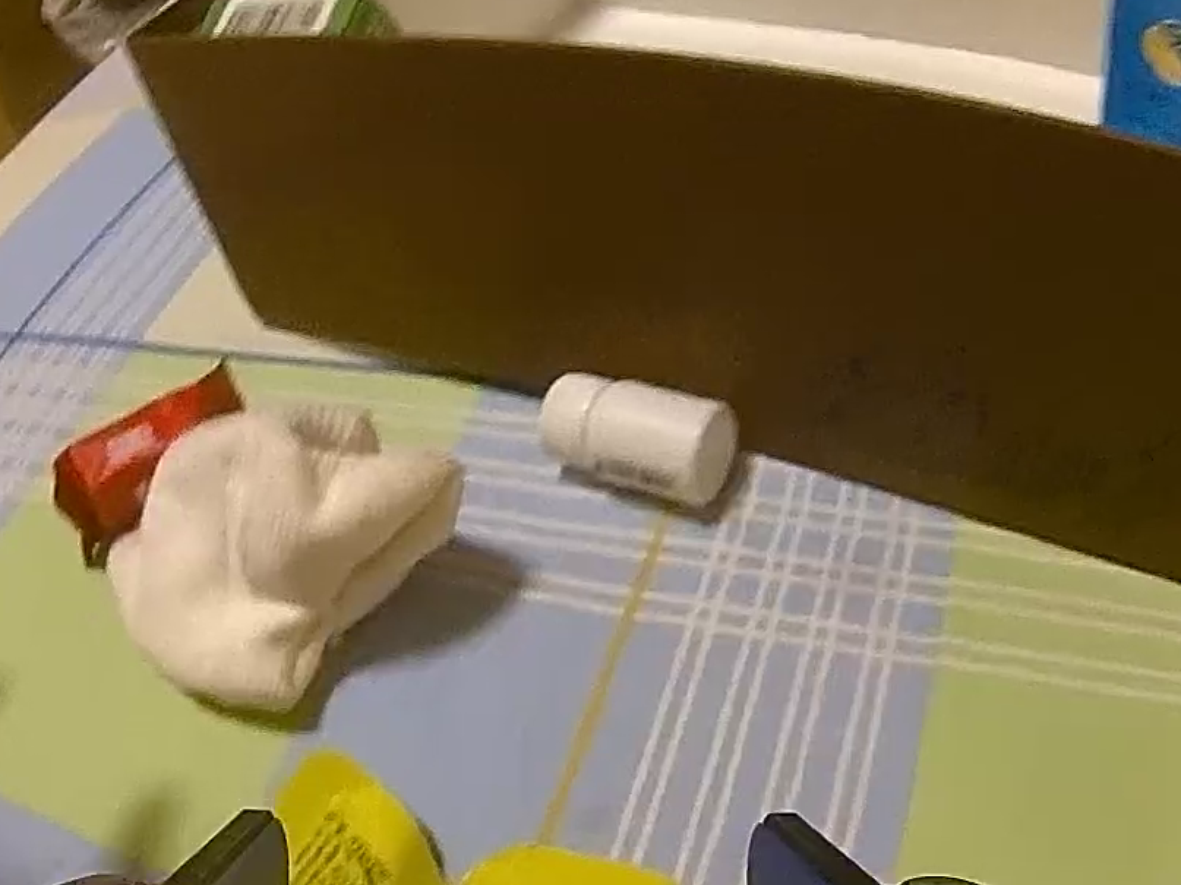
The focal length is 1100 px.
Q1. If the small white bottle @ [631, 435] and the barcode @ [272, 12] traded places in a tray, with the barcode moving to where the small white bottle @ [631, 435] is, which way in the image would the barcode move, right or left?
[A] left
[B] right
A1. [B] right

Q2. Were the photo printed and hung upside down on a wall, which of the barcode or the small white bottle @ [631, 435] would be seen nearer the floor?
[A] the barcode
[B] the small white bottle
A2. [A] the barcode

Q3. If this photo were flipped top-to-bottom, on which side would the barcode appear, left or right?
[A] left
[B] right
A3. [A] left

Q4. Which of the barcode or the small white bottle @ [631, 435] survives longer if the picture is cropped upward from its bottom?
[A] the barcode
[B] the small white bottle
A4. [A] the barcode

